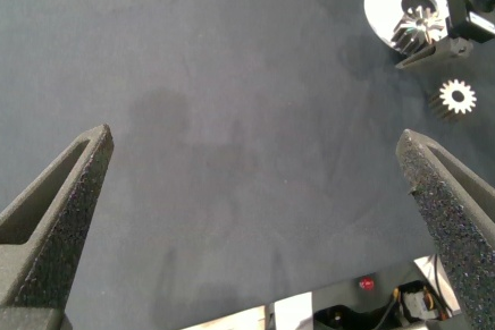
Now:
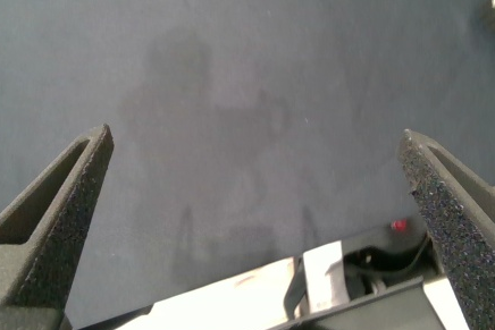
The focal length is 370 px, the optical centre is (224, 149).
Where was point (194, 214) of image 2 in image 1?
[180, 259]
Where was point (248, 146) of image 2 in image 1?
[233, 200]
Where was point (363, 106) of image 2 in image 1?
[334, 172]
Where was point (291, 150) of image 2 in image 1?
[270, 206]
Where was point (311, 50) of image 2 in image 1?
[292, 121]
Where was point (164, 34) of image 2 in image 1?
[166, 97]
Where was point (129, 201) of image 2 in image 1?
[122, 243]
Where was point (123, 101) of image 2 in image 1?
[124, 152]
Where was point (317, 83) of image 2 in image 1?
[296, 149]
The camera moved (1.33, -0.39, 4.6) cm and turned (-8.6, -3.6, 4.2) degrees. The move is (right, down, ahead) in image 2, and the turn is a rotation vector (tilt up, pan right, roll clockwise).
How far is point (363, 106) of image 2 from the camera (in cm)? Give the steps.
Match in image 1: (334, 172)
Lens distortion: small
Without the rotation = (334, 172) rotated by (8.6, 3.6, -4.2) degrees = (360, 107)
Shift in x = 360 − 363 = -3 px, too small to triangulate
Depth ≈ 35.0 cm
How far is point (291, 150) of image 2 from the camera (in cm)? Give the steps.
Match in image 1: (270, 206)
Lens distortion: small
Without the rotation = (270, 206) rotated by (8.6, 3.6, -4.2) degrees = (295, 146)
Shift in x = 295 − 291 = 4 px, too small to triangulate
Depth ≈ 34.5 cm
